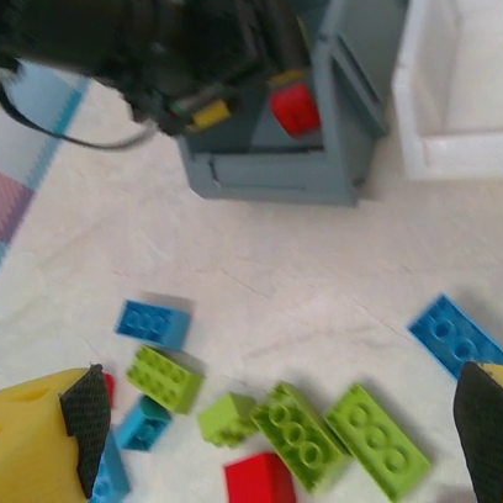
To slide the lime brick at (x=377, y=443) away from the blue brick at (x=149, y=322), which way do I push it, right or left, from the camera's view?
Right.
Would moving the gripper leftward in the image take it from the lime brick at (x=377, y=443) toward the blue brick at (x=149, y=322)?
Yes.
